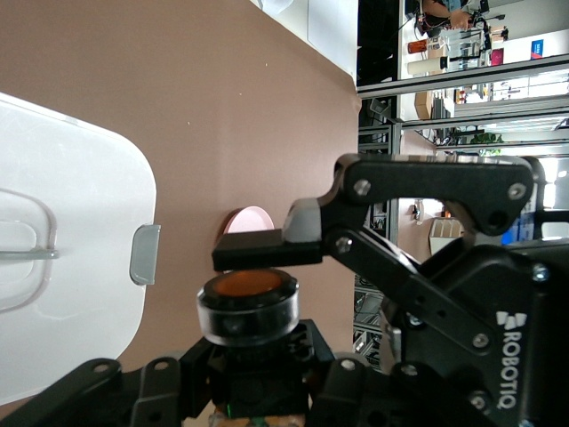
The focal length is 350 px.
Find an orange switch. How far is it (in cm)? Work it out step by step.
Location: (249, 302)
Edge pixels: (198, 312), (298, 304)
Size in pixels = √((298 − 198)² + (312 − 304)²) = 100 px
Actual size ≈ 3.5 cm
Depth = focal length × actual size / size in pixels = 350 × 3.5 / 100 = 12.2 cm
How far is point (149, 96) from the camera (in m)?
0.534
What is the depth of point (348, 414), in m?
0.087
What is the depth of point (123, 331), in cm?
35.0
